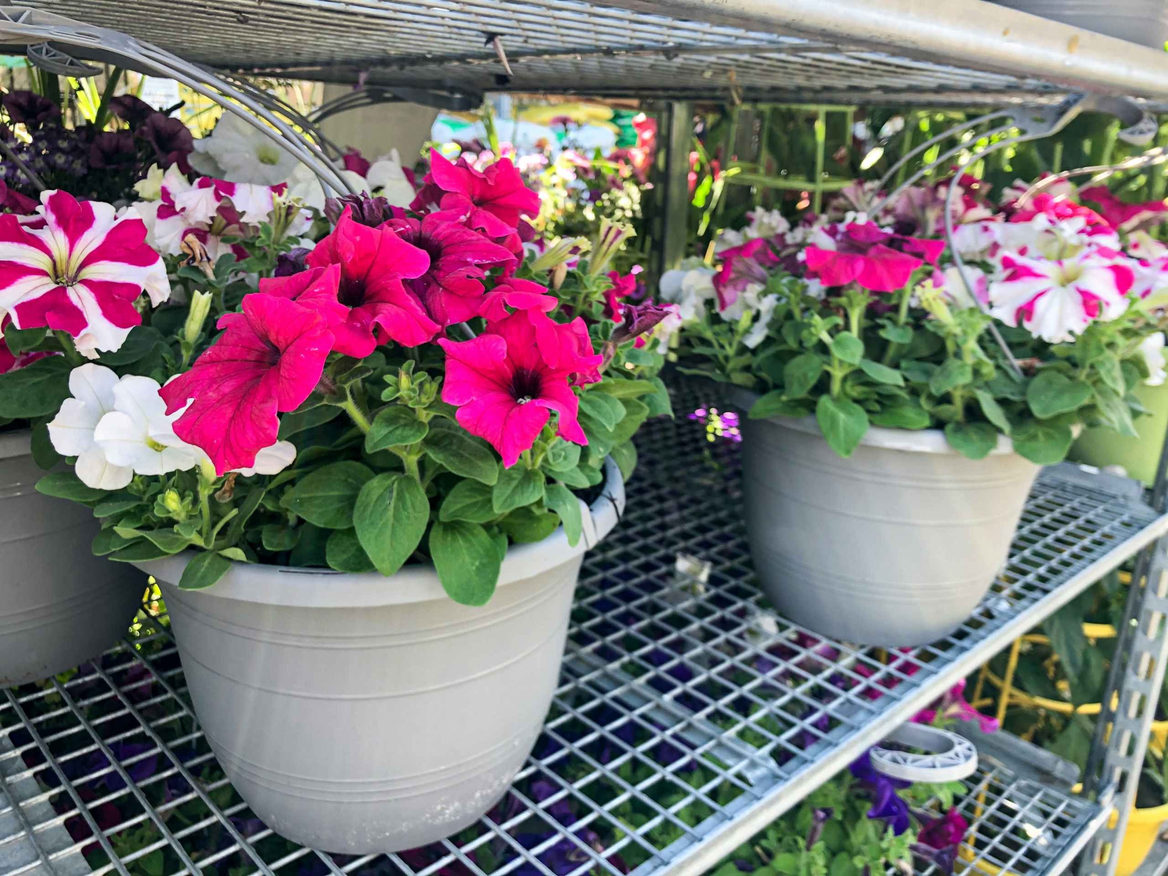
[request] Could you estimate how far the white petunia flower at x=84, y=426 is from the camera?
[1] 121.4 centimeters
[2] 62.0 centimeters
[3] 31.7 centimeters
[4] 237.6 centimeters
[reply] [2] 62.0 centimeters
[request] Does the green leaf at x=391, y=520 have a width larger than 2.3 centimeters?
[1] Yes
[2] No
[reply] [1] Yes
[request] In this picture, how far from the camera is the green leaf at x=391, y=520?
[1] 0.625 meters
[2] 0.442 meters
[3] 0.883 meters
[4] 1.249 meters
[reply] [1] 0.625 meters
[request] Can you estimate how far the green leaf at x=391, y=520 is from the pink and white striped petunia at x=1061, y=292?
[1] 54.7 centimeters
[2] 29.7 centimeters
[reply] [1] 54.7 centimeters
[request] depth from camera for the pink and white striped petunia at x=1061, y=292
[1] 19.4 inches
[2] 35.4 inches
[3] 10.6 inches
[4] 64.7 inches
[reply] [2] 35.4 inches
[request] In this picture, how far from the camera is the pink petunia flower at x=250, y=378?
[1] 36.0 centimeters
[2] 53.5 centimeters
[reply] [2] 53.5 centimeters
